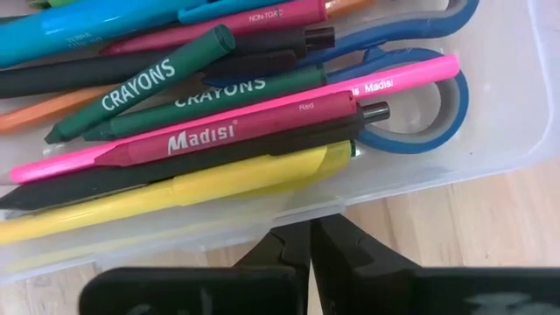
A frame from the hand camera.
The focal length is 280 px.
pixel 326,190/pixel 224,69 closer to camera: pixel 224,69
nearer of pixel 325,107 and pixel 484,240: pixel 325,107
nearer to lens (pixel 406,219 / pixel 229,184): pixel 229,184
